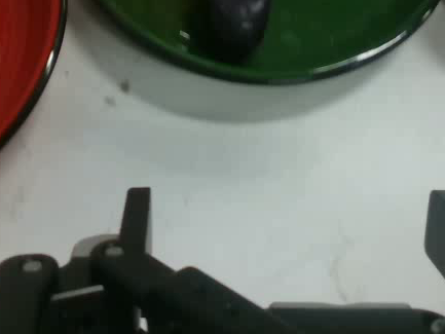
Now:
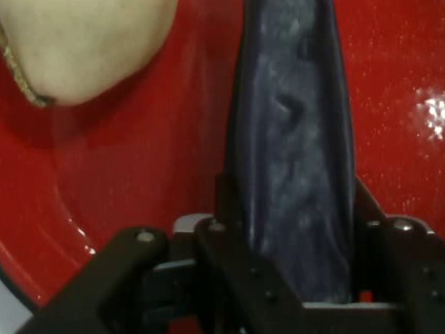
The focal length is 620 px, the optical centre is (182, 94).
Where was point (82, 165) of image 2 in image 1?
out of view
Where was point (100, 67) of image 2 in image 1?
out of view
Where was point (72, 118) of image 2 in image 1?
out of view
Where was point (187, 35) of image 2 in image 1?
out of view
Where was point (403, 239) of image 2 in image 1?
on the gripper
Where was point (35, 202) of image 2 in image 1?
out of view
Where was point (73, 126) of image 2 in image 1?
out of view
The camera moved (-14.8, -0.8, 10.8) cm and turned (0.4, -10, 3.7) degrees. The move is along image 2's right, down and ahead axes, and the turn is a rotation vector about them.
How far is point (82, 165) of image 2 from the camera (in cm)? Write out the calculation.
In image 1: out of view, so can't triangulate
Depth by eye ≈ 26.4 cm
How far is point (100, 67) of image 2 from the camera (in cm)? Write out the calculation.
In image 1: out of view, so can't triangulate
Depth by eye ≈ 24.0 cm
